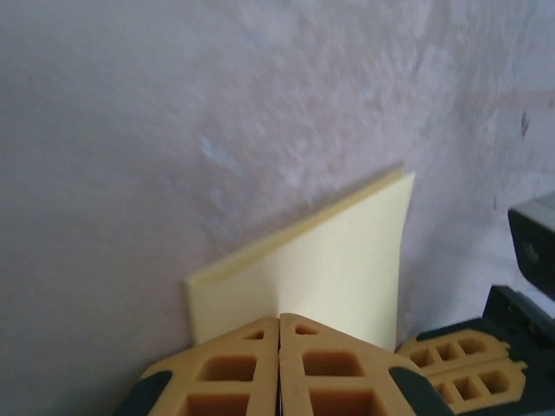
Find the depth of point (113,175). -> 57 millimetres
How far is point (173,382) from where the picture was taken? -> 60 millimetres
What is the distance between point (173,382) and point (349,245), measured point to point? -> 71 millimetres
does point (349,245) exceed 200 millimetres in distance from the camera -> No
Check whether point (460,25) lies at a greater depth than point (330,295). -> Yes
